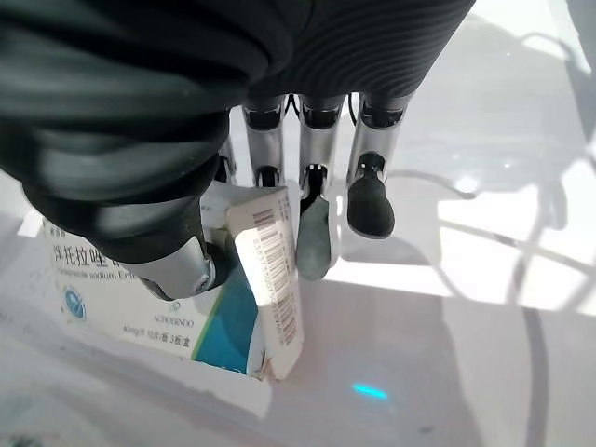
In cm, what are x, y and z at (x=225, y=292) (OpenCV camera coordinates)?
(-2.5, 2.5, 10.5)

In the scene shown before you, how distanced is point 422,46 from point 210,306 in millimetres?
103

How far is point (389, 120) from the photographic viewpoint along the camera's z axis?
0.339ft

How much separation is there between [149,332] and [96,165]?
0.097m

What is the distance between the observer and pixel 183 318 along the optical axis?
11.0 centimetres

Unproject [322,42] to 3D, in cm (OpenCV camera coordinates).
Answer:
(0.7, -4.3, 6.7)

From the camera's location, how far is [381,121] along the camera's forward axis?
0.104 metres

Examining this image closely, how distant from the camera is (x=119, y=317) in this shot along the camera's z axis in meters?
0.124

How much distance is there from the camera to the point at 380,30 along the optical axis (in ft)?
0.205

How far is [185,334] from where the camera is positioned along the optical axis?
0.110 metres

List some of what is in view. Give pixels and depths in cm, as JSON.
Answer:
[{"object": "white-and-teal cardboard medicine box", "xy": [187, 318], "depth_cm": 11.0}]

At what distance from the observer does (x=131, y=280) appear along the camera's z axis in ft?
0.394

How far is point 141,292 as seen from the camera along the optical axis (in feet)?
0.386

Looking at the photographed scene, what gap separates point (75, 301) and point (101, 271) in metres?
0.025
